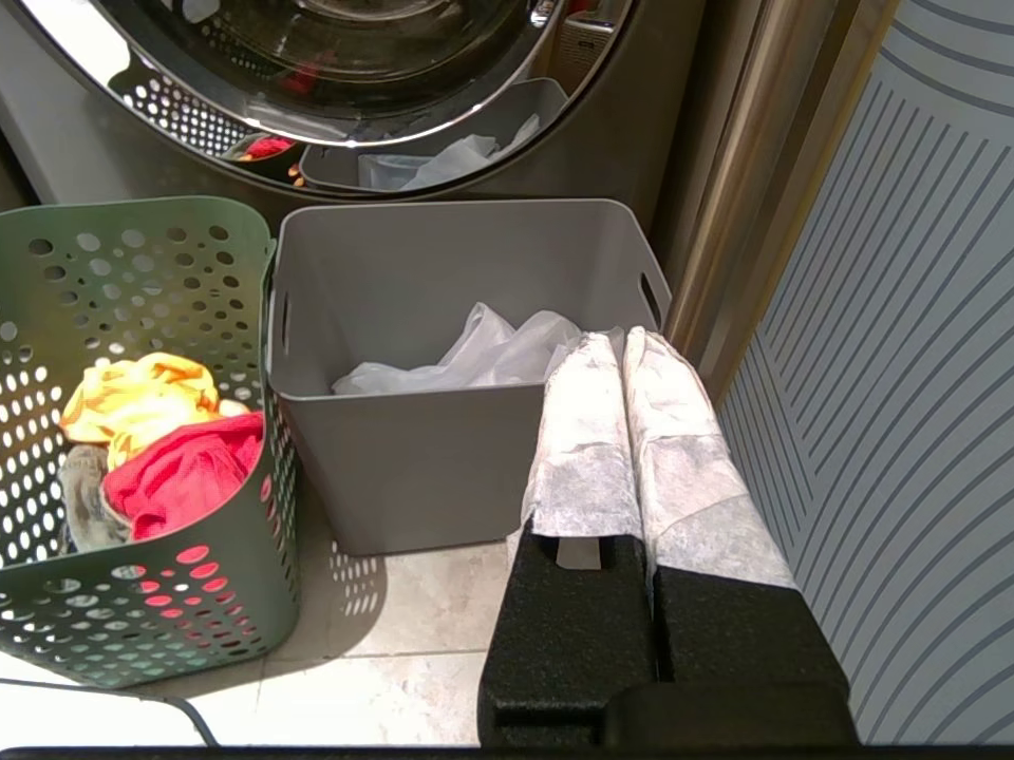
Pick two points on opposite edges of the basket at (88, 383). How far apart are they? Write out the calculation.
Real size ≈ 42.9 cm
Opposite edges: (87, 205), (92, 684)
Size in pixels = √((92 - 87)² + (684 - 205)²) = 479 px
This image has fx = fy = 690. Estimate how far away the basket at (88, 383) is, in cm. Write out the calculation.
Depth = focal length × real size / size in pixels = 690 × 42.9 / 479 = 61.8 cm
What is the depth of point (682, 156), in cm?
75.4
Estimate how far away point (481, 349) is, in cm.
79.5
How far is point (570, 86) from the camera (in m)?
0.640
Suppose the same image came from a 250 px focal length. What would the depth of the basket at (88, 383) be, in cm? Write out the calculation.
Depth = focal length × real size / size in pixels = 250 × 42.9 / 479 = 22.4 cm
